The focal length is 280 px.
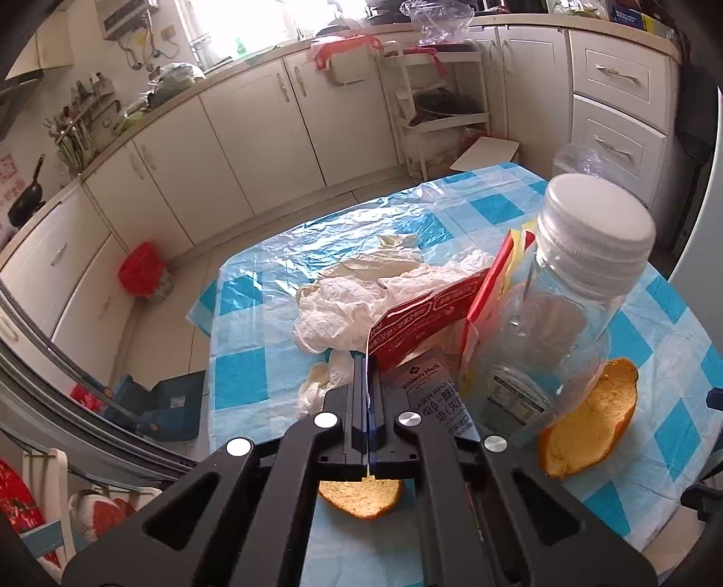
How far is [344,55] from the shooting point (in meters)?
0.728

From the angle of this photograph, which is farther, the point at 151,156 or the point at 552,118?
the point at 151,156

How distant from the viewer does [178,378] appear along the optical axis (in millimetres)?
779

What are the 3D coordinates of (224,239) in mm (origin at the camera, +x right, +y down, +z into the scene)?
(-672, -272, 1260)

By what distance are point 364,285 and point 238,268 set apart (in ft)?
0.632

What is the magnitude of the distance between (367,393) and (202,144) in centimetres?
124.3

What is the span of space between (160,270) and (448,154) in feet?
4.582

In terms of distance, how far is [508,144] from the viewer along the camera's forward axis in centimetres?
81.7

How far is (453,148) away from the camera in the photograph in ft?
3.285

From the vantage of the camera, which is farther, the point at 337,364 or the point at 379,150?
the point at 379,150

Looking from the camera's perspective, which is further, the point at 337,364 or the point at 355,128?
the point at 355,128

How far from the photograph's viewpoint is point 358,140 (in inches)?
43.33

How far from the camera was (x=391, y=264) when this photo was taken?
26.2 cm

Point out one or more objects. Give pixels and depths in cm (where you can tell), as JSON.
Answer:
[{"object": "red paper packet", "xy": [425, 316], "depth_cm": 13.8}, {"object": "clear plastic bottle", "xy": [583, 280]}, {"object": "red bag", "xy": [140, 271], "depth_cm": 96.9}, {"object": "crumpled white plastic bag", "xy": [362, 298], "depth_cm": 21.8}]

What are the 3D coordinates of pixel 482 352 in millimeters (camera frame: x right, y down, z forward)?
(58, 28, 121)

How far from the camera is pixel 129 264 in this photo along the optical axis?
3.196 feet

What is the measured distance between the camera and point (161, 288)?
3.544ft

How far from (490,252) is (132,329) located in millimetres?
1432
